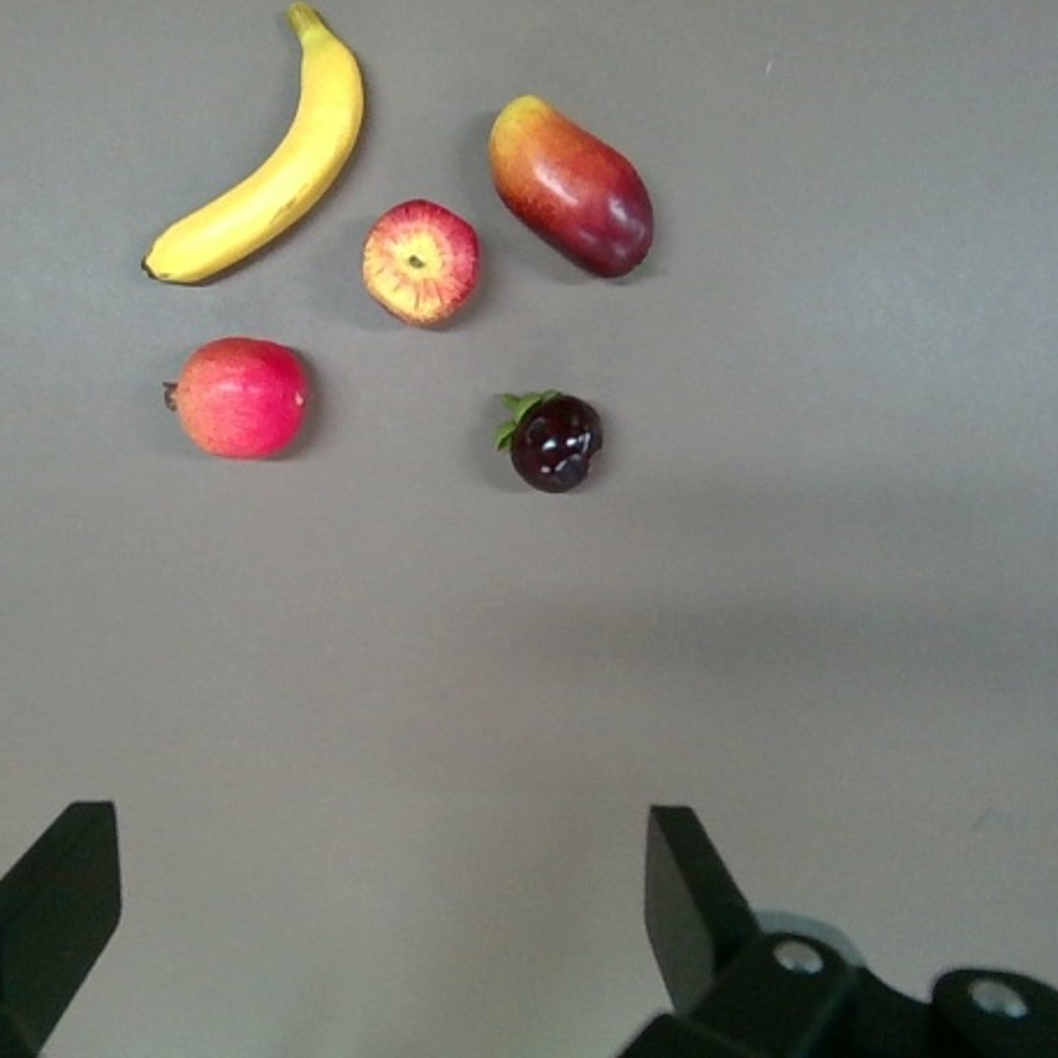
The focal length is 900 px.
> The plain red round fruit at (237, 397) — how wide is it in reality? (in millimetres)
85
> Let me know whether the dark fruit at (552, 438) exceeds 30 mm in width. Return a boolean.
True
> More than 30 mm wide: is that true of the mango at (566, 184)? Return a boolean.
True
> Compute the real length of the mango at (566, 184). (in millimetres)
115
